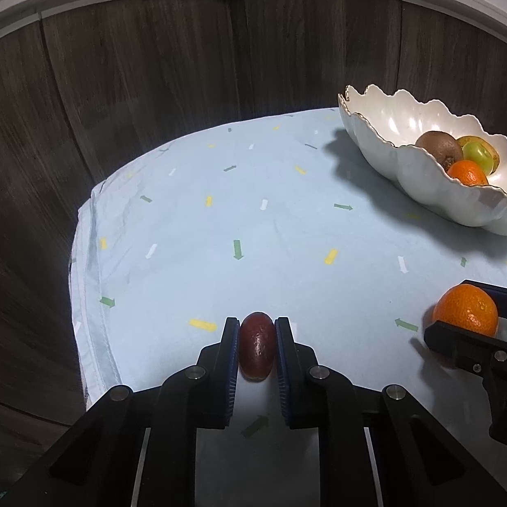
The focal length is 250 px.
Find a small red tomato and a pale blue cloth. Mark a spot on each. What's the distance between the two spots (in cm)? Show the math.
Small red tomato: at (258, 343), depth ≈ 11.3 cm
Pale blue cloth: at (162, 258), depth ≈ 17.0 cm
Offset across the image ≈ 7.9 cm
Depth offset = 17.0 - 11.3 = 5.7 cm
Total distance = √(offset across the image² + depth offset²) = √(7.9² + 5.7²) = 9.7 cm
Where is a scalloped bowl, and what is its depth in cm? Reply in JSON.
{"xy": [383, 124], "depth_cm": 27.5}
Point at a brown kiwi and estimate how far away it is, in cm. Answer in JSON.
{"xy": [440, 144], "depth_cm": 18.2}
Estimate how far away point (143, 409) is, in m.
0.065
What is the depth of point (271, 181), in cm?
22.8
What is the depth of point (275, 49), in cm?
42.4
